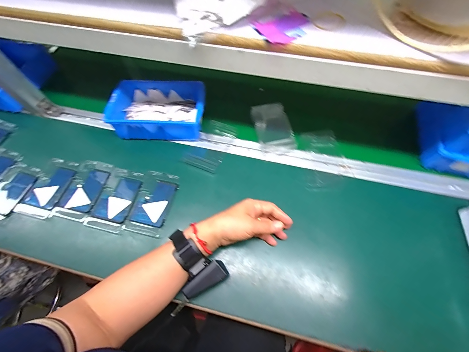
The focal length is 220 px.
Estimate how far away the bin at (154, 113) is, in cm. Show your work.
Endpoints: (104, 108), (204, 110)
Real size ≈ 23.1 cm
Size in pixels = √((204 − 104)² + (110 − 108)²) = 100 px
Depth = focal length × real size / size in pixels = 220 × 23.1 / 100 = 50.8 cm
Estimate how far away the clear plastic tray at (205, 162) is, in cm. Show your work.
Endpoints: (185, 151), (220, 164)
Real size ≈ 8.2 cm
Size in pixels = √((220 − 185)² + (164 − 151)²) = 37 px
Depth = focal length × real size / size in pixels = 220 × 8.2 / 37 = 48.8 cm
